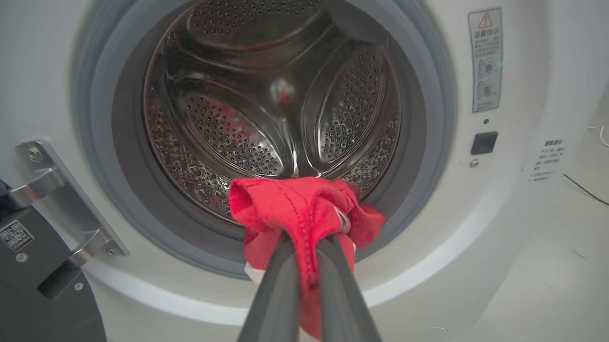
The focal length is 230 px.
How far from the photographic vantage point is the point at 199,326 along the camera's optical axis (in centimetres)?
30.9

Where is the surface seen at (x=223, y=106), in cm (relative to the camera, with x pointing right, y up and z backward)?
(-18.0, 16.8, -50.8)

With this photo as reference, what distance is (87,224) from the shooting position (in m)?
0.222

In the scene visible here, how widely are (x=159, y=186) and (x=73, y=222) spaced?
0.277 ft

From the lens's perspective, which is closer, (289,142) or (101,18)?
(101,18)

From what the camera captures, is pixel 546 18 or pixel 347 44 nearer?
pixel 546 18

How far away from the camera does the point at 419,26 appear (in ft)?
0.522

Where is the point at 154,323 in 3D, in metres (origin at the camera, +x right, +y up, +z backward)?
(-0.201, -0.190, -0.299)

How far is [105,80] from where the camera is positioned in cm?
16.2

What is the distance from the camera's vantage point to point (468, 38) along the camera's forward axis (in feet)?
0.520

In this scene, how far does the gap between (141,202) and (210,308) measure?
0.576 ft

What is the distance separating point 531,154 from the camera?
0.202 meters

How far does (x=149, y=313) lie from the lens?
0.288m

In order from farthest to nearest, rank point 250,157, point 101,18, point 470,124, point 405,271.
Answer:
point 250,157, point 405,271, point 470,124, point 101,18

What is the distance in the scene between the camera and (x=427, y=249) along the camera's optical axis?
272 millimetres

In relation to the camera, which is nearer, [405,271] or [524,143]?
[524,143]

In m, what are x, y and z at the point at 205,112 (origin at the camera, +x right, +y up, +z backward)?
(-0.222, 0.157, -0.511)

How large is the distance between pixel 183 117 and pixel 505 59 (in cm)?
54.2

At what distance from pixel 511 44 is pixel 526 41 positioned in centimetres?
1.1

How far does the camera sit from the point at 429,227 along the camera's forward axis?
0.865ft

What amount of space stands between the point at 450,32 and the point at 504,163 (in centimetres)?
13.7

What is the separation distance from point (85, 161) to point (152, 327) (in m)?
0.244

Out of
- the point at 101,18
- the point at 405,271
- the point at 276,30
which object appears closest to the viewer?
the point at 101,18
